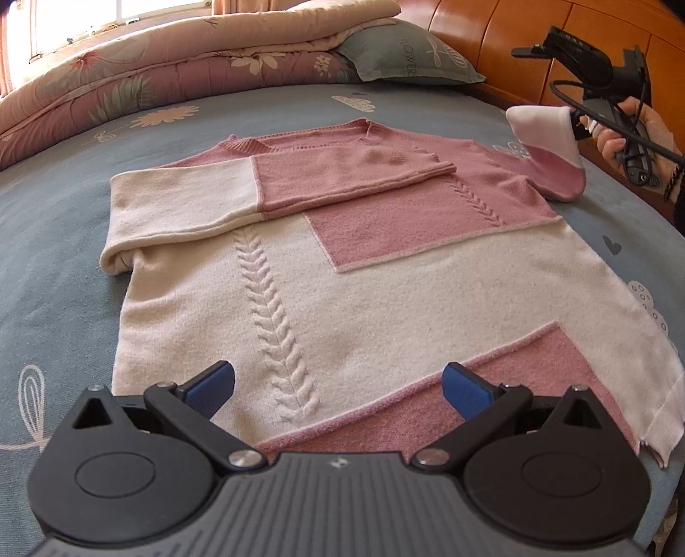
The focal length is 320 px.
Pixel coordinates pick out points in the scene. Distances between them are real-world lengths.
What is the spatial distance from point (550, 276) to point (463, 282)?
97mm

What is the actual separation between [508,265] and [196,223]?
0.858 feet

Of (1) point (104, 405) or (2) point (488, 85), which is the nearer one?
(1) point (104, 405)

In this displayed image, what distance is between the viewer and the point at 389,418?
0.147 m

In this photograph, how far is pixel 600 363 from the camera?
17.5 cm

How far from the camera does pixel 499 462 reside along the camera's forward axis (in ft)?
0.178

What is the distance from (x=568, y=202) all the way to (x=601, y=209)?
0.287ft

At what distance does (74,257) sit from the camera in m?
0.212

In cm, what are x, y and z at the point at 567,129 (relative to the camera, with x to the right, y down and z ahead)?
(30.0, -20.9, 30.0)

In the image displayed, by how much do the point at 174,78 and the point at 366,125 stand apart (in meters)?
0.521

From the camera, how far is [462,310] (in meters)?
0.202

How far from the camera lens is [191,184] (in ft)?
0.940

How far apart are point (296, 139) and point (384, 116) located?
8.68 inches

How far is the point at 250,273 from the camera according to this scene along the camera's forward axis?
214 mm

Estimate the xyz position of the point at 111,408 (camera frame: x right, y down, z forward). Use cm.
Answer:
(-6.5, 3.4, 6.9)

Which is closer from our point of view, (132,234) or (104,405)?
(104,405)

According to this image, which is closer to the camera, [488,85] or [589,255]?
[589,255]

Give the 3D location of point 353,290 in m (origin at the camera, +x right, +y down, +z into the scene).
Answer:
(0.009, 0.001, 0.207)

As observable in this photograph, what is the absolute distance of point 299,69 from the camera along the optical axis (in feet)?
2.252

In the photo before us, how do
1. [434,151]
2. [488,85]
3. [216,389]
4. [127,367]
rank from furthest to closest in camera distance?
[488,85] > [434,151] > [127,367] > [216,389]

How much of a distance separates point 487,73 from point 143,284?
106.9 cm

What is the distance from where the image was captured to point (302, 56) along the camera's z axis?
684 millimetres

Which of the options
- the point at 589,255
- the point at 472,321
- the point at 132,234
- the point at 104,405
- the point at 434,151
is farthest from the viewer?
the point at 434,151
